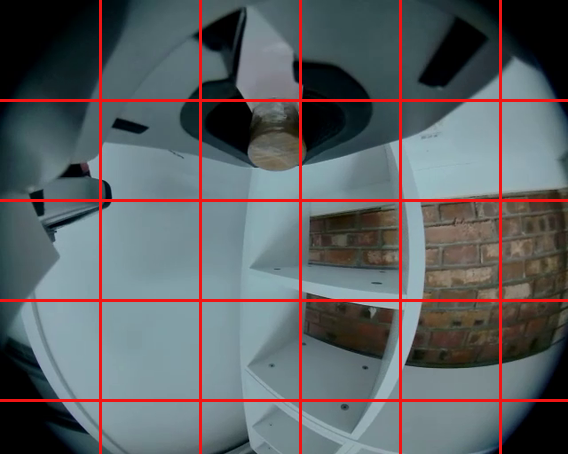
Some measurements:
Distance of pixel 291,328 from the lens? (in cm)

approximately 34.3 cm

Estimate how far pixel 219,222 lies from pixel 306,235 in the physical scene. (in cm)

approximately 38.0 cm

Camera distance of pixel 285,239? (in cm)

approximately 35.0 cm

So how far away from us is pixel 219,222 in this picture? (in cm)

approximately 55.5 cm

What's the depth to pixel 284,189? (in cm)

approximately 36.2 cm

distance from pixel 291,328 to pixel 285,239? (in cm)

approximately 27.2 cm

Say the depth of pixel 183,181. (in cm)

approximately 44.9 cm

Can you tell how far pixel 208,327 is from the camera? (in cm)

approximately 46.2 cm

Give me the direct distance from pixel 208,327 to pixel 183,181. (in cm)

approximately 63.0 cm

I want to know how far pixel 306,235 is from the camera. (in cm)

approximately 42.2 cm

